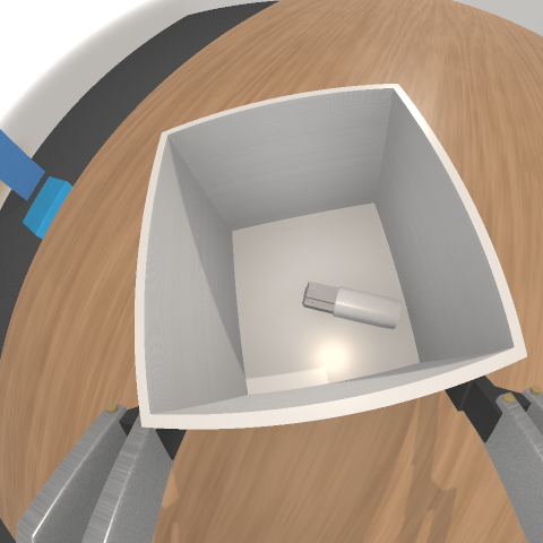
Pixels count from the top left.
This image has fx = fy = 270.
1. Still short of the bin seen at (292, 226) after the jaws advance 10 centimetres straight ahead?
Nope
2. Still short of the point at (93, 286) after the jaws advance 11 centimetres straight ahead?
Nope
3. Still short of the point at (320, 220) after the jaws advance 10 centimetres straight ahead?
Nope
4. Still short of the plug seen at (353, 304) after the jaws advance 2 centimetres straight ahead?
Nope
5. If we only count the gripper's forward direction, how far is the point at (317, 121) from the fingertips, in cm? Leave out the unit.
0.6
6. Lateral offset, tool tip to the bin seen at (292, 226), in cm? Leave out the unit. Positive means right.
-1.6
